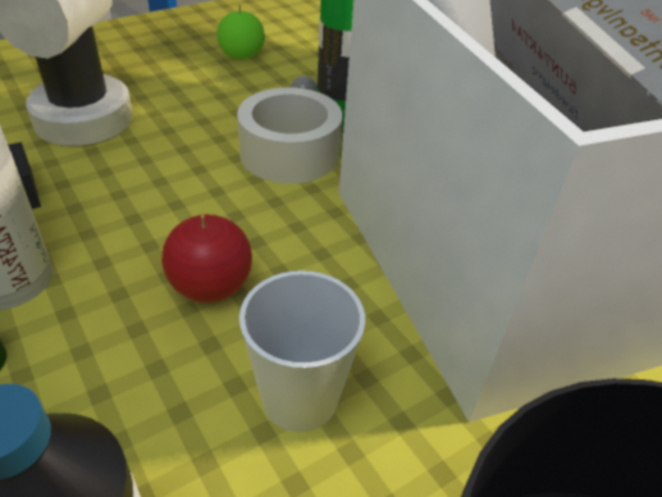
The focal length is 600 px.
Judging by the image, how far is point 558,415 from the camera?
304 mm

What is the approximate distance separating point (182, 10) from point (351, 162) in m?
0.511

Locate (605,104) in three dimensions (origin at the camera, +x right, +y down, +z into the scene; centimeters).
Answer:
(16.0, -8.4, 35.4)

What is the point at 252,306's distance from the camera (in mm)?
364

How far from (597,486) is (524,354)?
88 millimetres

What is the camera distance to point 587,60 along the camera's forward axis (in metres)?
0.351

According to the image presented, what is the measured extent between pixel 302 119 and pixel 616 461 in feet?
1.439

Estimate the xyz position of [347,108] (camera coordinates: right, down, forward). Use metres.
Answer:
(0.014, -0.120, 0.513)

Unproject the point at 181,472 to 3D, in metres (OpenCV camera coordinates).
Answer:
(-0.093, 0.138, 0.368)

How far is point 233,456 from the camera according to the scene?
1.237ft

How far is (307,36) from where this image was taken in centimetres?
84.0

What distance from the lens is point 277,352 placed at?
0.408 m

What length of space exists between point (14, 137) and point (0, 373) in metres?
0.311

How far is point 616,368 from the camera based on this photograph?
16.72 inches

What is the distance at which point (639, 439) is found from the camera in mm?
324

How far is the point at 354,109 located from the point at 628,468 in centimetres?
32.3

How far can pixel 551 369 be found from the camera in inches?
15.41
